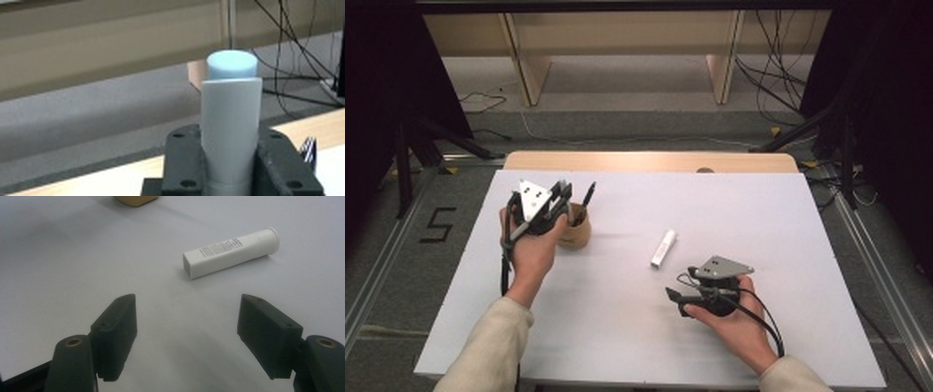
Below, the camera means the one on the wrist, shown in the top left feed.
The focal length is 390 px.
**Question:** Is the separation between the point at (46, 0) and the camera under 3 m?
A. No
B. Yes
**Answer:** B.

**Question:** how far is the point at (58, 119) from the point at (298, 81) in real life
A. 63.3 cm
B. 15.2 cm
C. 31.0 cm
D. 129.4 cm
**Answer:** D.

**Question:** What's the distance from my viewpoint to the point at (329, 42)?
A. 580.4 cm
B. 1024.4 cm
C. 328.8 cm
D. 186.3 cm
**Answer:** D.

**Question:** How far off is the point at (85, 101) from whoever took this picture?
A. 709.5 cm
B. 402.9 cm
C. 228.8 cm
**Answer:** C.

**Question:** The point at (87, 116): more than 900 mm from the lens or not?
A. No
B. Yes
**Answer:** B.

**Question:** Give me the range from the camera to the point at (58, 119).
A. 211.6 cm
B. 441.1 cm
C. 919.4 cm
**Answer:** A.

